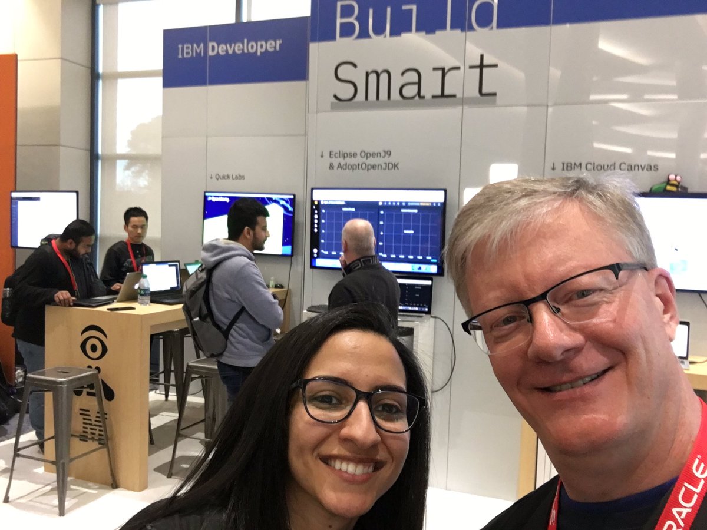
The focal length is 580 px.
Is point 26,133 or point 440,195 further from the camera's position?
point 26,133

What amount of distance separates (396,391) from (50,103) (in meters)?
7.50

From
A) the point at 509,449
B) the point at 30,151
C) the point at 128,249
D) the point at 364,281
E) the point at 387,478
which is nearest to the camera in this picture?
the point at 387,478

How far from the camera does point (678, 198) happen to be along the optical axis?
3.36m

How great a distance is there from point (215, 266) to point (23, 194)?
4.14 meters

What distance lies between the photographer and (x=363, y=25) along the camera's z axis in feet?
13.4

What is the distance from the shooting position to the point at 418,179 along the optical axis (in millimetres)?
4066

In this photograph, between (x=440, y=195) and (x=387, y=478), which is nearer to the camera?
(x=387, y=478)

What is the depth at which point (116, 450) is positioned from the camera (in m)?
3.82

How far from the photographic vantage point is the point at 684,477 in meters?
0.80

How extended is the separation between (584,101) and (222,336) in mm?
2628

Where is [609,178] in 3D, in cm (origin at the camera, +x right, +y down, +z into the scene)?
(42, -14, 94)

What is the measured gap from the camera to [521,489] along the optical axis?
3234 mm

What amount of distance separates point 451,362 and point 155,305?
213cm

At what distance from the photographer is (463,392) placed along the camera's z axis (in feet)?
13.0

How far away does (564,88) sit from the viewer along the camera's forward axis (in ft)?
12.0

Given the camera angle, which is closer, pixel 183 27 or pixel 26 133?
pixel 183 27

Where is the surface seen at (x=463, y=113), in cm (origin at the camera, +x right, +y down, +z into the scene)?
(74, -102, 389)

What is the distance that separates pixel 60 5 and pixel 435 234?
5.96m

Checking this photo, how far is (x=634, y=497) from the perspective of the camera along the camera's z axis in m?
0.85

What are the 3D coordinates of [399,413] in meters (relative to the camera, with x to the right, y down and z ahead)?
(0.09, 0.30, 1.17)

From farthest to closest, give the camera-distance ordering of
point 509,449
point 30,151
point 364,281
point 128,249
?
point 30,151 → point 128,249 → point 509,449 → point 364,281

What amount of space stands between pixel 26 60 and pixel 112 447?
5624mm
